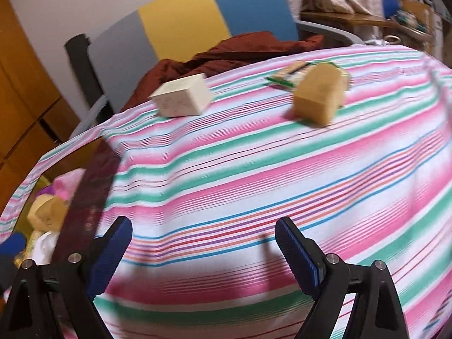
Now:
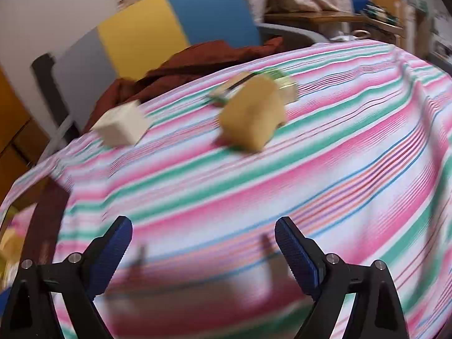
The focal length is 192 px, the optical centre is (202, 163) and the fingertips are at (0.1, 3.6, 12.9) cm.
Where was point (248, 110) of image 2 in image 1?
[320, 88]
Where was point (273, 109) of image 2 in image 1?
[337, 92]
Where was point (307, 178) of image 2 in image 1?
[368, 149]
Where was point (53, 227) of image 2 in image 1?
[100, 193]
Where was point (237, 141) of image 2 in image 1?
[309, 115]
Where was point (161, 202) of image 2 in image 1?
[240, 163]
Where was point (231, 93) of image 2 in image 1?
[292, 76]
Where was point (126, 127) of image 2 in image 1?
[193, 96]
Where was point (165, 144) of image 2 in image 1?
[234, 115]
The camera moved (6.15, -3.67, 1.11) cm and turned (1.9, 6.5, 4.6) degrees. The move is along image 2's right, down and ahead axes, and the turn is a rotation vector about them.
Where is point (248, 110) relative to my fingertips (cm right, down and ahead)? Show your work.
In image 1: (320, 88)
Lens distortion: too large to triangulate
Estimated depth ≈ 18.5 cm
Right of the camera ≈ 4.6 cm
Down from the camera ≈ -5.4 cm
Offset = (right, down, depth) − fingertips = (4.6, -5.4, 18.5) − (0.1, 3.6, 12.9) = (4.5, -9.0, 5.6) cm
Between the fingers? no
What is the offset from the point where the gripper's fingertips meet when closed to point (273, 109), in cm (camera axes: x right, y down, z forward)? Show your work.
In image 1: (337, 92)
Lens distortion: too large to triangulate
Estimated depth ≈ 18.9 cm
Right of the camera ≈ 7.5 cm
Down from the camera ≈ -5.7 cm
Offset = (right, down, depth) − fingertips = (7.5, -5.7, 18.9) − (0.1, 3.6, 12.9) = (7.4, -9.3, 6.0) cm
Between the fingers? no
